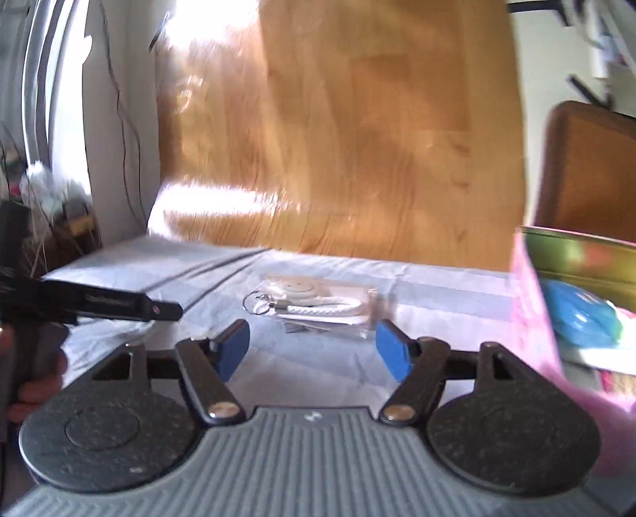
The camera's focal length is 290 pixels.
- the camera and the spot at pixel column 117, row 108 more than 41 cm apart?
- Yes
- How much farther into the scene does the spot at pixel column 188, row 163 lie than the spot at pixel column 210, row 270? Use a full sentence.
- The depth of the spot at pixel column 188, row 163 exceeds that of the spot at pixel column 210, row 270 by 18.5 cm.
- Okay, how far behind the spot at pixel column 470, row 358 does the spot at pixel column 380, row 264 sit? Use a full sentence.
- How much farther the spot at pixel column 380, row 264 is than the spot at pixel column 470, row 358 from the camera: 34.7 cm.
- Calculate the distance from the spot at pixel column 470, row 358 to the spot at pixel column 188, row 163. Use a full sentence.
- distance from the spot at pixel column 470, row 358 to the spot at pixel column 188, row 163 is roughly 66.9 cm
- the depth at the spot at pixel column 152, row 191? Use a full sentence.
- The distance from the camera to the spot at pixel column 152, row 191 is 68.9 cm.
